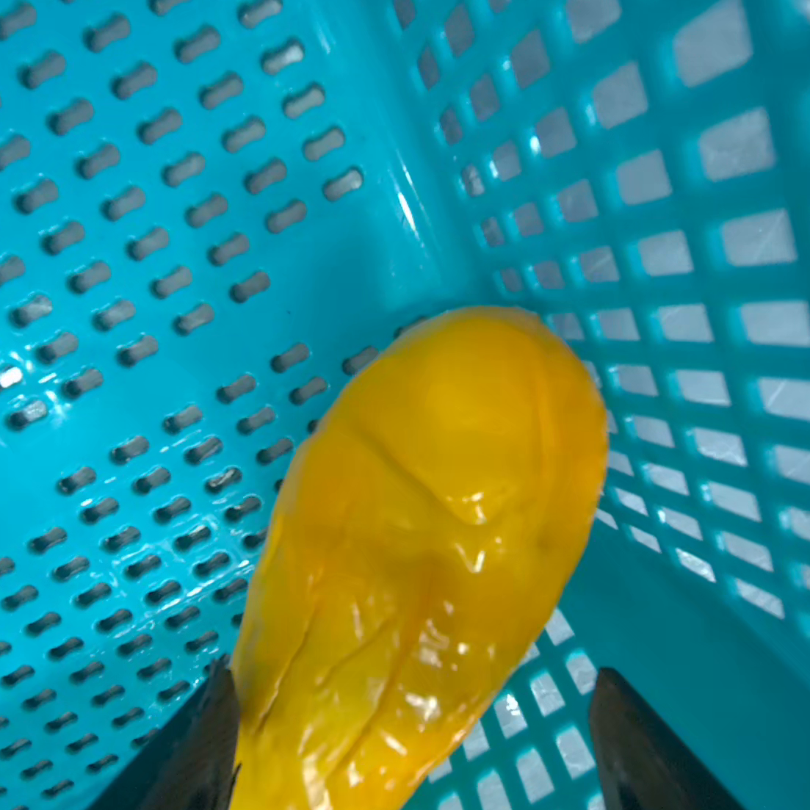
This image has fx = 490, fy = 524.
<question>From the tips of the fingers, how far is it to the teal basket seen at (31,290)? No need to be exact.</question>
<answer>12 cm</answer>
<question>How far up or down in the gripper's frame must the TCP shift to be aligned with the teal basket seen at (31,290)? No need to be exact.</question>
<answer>up: 6 cm</answer>
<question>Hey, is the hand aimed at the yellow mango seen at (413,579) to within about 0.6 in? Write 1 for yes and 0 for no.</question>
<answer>0</answer>
